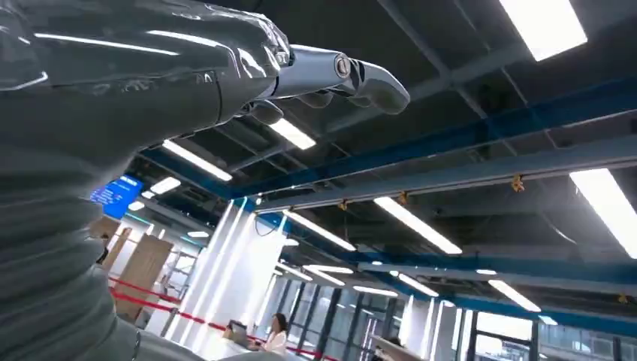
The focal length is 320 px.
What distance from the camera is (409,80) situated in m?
2.096
